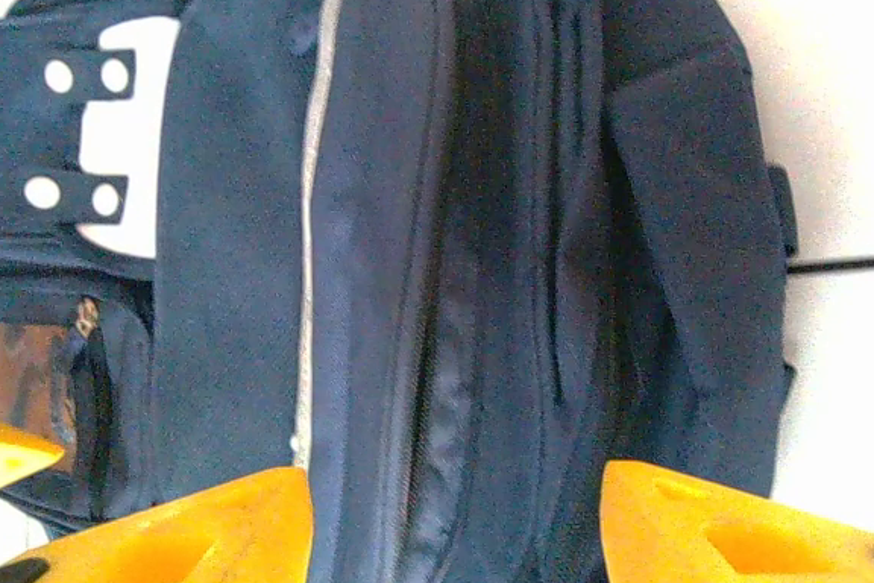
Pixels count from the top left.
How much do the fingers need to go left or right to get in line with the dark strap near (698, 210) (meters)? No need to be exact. 0.07 m right
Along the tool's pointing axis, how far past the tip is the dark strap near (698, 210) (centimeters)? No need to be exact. 9 cm
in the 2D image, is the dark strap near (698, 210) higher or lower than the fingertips higher
